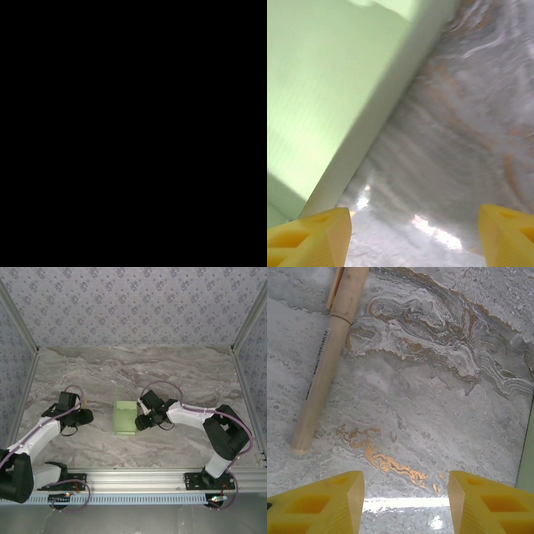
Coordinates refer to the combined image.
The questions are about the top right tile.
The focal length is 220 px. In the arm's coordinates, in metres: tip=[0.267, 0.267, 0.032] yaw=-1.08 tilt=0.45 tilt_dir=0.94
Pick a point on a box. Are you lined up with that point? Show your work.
Box: at (316, 94)
Going straight down, the gripper lands at: (421, 201)
Error right in the image: about -0.056 m
Error up in the image: about 0.056 m
Image right, in the arm's axes = (cos(yaw), sin(yaw)) = (cos(-1.08), sin(-1.08)) = (0.471, -0.882)
Image up, in the arm's axes = (-sin(yaw), cos(yaw)) = (0.882, 0.471)
Move = error right * image right + error up * image up = -0.056 * (0.471, -0.882) + 0.056 * (0.882, 0.471) = (0.023, 0.076) m
Goal = tip + move = (0.267, 0.267) + (0.023, 0.076) = (0.290, 0.343) m
Distance to move = sqrt(0.023^2 + 0.076^2) = 0.079 m
Lined up (within 0.02 m)? 0.079 >= 0.02, so no
